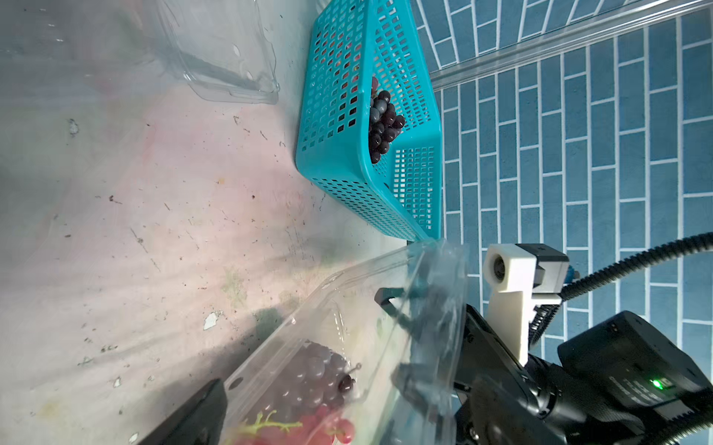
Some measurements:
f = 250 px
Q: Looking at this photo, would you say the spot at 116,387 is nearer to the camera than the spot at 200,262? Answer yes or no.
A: yes
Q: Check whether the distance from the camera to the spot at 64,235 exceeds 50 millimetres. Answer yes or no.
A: yes
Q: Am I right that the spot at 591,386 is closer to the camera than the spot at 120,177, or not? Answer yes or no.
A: no
